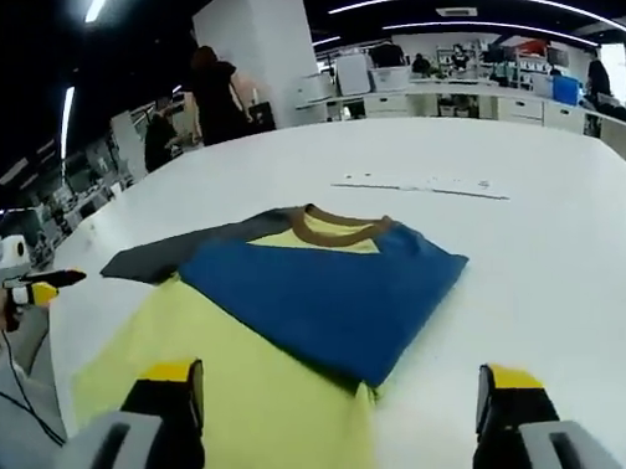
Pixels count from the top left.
* **sensor-to-spot at pixel (445, 88) distance (millimetres):** 1943
* **the spot at pixel (219, 158) distance from lens (millimetres):** 976
* **the spot at pixel (287, 405) vs the spot at pixel (370, 241) closest:** spot at pixel (287, 405)
* **the spot at pixel (239, 248) distance from viewpoint (millimetres):** 330
* **the spot at pixel (496, 80) z distance from camera (millimetres):** 3404
* **depth of the spot at pixel (133, 313) (millimetres):** 279
* **dist the spot at pixel (370, 241) to the spot at pixel (239, 248) (millimetres):** 166
